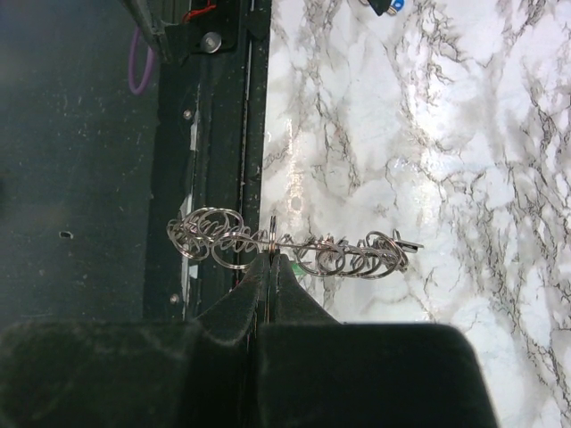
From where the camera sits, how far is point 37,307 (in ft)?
1.607

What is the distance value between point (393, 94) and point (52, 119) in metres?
0.495

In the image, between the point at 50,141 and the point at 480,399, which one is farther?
the point at 50,141

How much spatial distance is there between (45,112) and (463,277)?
2.033 ft

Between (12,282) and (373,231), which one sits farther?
(12,282)

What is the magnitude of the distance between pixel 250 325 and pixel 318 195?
0.337 meters

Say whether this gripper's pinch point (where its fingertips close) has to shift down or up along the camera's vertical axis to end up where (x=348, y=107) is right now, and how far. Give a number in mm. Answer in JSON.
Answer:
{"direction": "up", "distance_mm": 147}

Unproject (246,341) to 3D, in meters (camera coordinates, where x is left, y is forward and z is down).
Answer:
(0.007, 0.061, 0.022)

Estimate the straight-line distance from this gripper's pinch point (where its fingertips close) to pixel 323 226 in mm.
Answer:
257

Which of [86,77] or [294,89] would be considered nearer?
[294,89]

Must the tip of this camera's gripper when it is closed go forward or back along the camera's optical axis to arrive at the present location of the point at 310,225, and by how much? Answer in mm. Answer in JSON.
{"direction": "forward", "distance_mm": 257}

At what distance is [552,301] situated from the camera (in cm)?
33.6

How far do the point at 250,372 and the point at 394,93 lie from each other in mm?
401

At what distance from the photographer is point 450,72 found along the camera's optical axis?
15.19 inches

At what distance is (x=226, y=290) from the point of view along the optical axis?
1.393ft

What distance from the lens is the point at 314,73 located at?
427 mm

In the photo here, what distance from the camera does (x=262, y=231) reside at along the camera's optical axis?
0.410 meters

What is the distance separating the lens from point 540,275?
341 millimetres

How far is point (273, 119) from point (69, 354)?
423 millimetres

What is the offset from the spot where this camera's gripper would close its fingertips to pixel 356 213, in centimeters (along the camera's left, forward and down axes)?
(-8.3, 24.5, -2.2)

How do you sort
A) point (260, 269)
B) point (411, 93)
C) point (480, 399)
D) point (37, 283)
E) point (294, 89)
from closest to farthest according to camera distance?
point (480, 399) < point (260, 269) < point (411, 93) < point (294, 89) < point (37, 283)

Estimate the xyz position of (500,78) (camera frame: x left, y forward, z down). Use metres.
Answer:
(-0.229, 0.371, -0.147)

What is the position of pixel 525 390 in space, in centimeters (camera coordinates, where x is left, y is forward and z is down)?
(-22.8, 33.3, 16.8)

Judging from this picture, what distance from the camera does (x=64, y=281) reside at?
48.3cm

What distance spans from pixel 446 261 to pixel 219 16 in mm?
419

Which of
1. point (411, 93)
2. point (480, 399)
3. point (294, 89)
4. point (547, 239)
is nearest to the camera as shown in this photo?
point (480, 399)

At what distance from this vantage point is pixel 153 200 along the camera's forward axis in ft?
1.514
